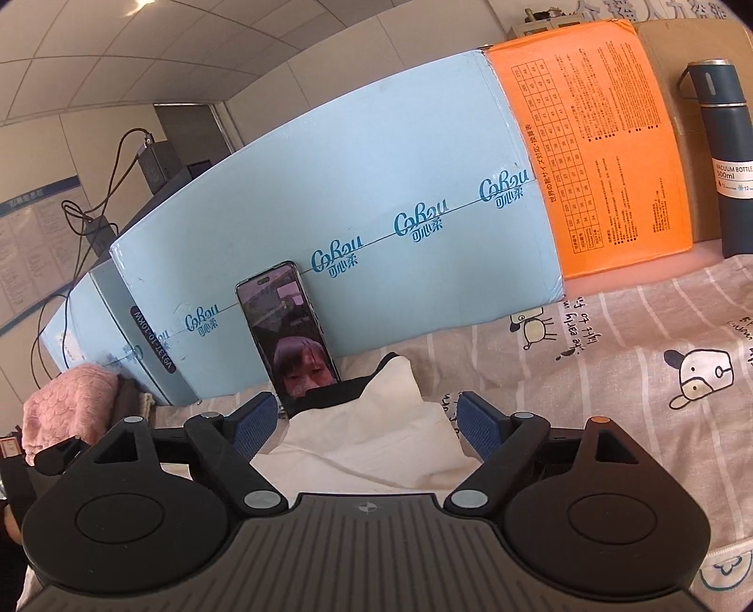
The orange board @ (581, 90) is how far from the phone @ (286, 332) (cm)? No need to be exact. 40 centimetres.
What's the depth of the phone @ (286, 332) in this frame (cm)? No need to be exact. 33 centimetres.
How far away from the viewer does the orange board @ (581, 90) sit (cm)? No need to be exact. 26 centimetres.
Please estimate the real-world length of the phone @ (286, 332), taking its longest visible dimension. Use cm. No need to be exact. 12 centimetres.
